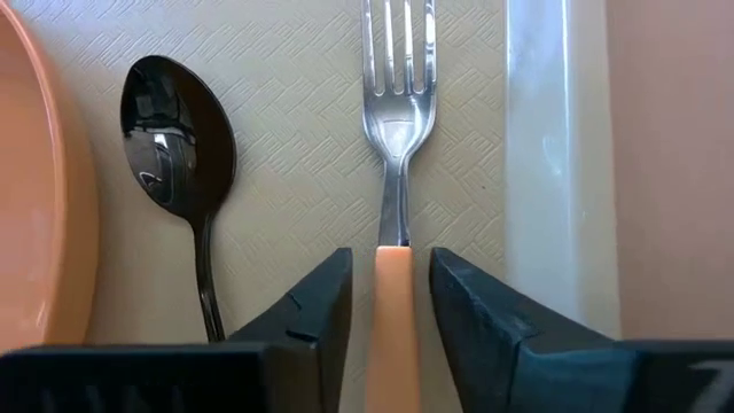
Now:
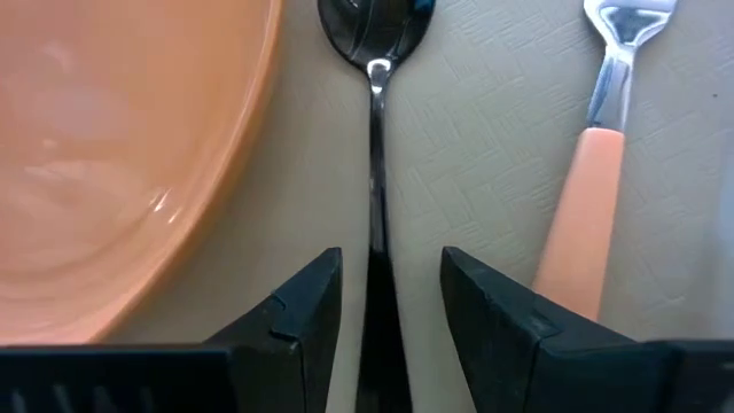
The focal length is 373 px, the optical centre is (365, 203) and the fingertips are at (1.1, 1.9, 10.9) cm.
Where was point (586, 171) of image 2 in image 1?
[384, 287]
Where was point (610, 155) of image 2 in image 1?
[401, 268]
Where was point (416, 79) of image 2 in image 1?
[237, 216]
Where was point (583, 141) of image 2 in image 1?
[377, 259]
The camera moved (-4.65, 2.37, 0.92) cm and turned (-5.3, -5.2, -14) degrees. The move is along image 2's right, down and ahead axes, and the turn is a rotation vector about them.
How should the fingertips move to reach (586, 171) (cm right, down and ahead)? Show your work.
Same point in image 1: (384, 287)
Lens distortion: small
With the camera's turn undone = (384, 287) rotated by (5.3, 5.2, 14) degrees = (401, 258)
Disparity in x = 401 - 586 = -185 px
Pixels from centre = 401 - 365 = 36 px
Depth = (focal length × move right - pixels from centre × move ahead) / disparity = (373 × (-4.65) - 36 × 0.92) / (-185) = (-1734.45 - 33.12) / (-185) = -1767.57 / (-185) = 9.6 cm
Right of the camera = (x - centre x) × depth / focal length = (586 - 365) × 9.6 / 373 = 5.7 cm
Down from the camera = (y - centre y) × depth / focal length = (171 - 203) × 9.6 / 373 = -0.8 cm
Offset = (right, down, depth) - fingertips = (5.7, -0.8, 9.6) - (1.1, 1.9, 10.9) = (4.6, -2.7, -1.3) cm
If I closed now, would that point be between the fingertips? no
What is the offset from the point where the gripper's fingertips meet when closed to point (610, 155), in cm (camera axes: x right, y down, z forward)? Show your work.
Same point in image 1: (401, 268)
Lens distortion: small
With the camera's turn undone = (401, 268) rotated by (5.3, 5.2, 14) degrees = (422, 245)
Disparity in x = 422 - 610 = -188 px
Pixels from centre = 422 - 365 = 57 px
Depth = (focal length × move right - pixels from centre × move ahead) / disparity = (373 × (-4.65) - 57 × 0.92) / (-188) = (-1734.45 - 52.44) / (-188) = -1786.89 / (-188) = 9.5 cm
Right of the camera = (x - centre x) × depth / focal length = (610 - 365) × 9.5 / 373 = 6.2 cm
Down from the camera = (y - centre y) × depth / focal length = (155 - 203) × 9.5 / 373 = -1.2 cm
Offset = (right, down, depth) - fingertips = (6.2, -1.2, 9.5) - (1.1, 1.9, 10.9) = (5.1, -3.1, -1.4) cm
If I closed now, would that point be between the fingertips? no
